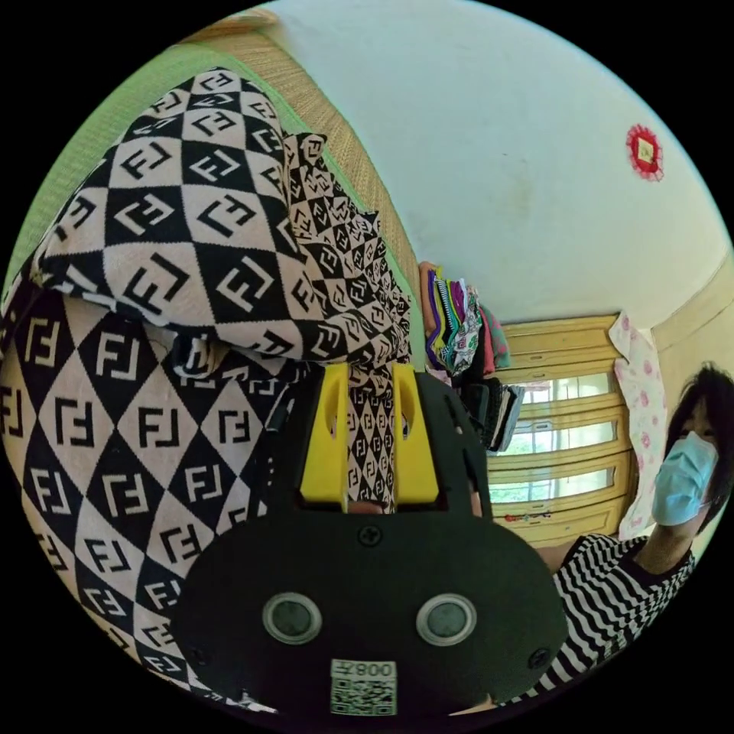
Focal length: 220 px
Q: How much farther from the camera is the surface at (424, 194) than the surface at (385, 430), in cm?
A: 19.2 centimetres.
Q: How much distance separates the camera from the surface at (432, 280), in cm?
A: 85.3 centimetres.
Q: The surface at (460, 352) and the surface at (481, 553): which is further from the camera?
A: The surface at (460, 352).
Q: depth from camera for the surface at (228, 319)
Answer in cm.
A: 8.5 centimetres.
